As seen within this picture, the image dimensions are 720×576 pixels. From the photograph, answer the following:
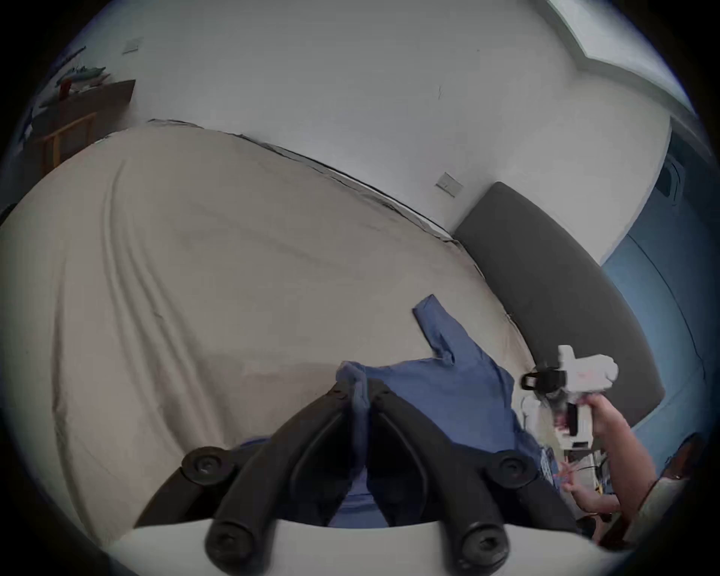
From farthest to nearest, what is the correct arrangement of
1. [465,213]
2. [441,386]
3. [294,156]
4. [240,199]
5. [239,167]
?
[465,213]
[294,156]
[239,167]
[240,199]
[441,386]

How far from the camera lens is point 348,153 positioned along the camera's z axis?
0.935 meters

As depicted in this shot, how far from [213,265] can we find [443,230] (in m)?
1.330

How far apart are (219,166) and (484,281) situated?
49.07 inches

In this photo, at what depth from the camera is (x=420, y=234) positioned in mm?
896

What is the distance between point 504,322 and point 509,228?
0.542 m

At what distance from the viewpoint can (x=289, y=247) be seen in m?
0.406

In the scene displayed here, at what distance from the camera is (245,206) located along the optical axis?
0.419 metres

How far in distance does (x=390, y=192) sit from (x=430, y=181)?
249mm

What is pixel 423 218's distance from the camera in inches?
49.26

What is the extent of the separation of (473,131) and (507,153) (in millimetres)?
308

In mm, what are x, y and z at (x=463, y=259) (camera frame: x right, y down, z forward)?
(544, -155, 1039)

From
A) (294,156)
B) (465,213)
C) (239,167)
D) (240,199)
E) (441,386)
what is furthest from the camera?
(465,213)

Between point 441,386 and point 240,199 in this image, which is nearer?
point 441,386

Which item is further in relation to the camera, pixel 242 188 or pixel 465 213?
pixel 465 213

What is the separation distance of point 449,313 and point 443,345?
0.156 m

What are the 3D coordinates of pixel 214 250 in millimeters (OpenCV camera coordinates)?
(-246, -65, 302)

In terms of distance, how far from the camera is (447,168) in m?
1.031

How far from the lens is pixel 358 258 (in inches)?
19.90

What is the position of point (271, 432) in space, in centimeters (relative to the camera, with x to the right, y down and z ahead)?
(-9.8, 15.8, 18.6)

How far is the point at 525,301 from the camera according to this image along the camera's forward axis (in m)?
0.800

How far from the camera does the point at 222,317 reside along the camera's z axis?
0.800 ft

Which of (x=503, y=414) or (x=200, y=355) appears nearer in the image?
(x=200, y=355)
